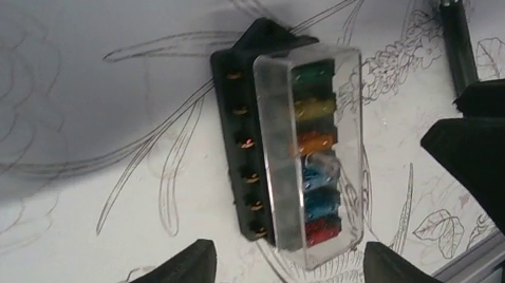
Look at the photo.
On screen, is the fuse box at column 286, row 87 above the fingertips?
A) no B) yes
B
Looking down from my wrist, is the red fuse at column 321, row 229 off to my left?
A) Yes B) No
B
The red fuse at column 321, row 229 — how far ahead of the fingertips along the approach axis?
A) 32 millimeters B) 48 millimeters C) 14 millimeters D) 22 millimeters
A
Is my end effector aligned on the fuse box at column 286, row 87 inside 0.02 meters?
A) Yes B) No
B
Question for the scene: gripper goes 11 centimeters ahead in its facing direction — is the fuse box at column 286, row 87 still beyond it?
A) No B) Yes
A
